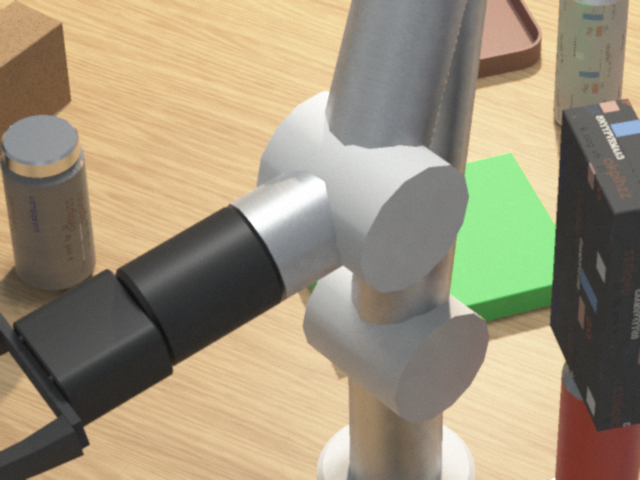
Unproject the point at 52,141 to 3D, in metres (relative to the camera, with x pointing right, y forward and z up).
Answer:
(-0.190, 1.739, 0.070)

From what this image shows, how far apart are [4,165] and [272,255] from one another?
48.7 cm

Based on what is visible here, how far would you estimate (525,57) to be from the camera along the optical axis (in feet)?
6.506

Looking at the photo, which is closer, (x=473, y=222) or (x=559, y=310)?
(x=559, y=310)

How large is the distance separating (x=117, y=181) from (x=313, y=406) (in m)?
0.288

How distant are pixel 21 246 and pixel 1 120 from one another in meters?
0.162

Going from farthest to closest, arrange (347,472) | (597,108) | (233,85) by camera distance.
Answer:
1. (233,85)
2. (347,472)
3. (597,108)

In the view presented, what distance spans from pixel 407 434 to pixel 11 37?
0.533 m

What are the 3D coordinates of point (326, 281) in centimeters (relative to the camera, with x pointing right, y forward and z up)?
(0.4, 153.0, -2.6)

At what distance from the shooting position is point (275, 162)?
1343mm

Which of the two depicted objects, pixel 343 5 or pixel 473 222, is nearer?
pixel 473 222

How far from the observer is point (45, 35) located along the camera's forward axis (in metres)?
1.908

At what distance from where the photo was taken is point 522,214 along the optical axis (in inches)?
71.98

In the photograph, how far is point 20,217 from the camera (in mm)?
1759

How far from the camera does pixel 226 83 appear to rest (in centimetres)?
198.5

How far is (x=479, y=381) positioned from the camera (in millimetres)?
1731

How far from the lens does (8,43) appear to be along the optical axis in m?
1.899
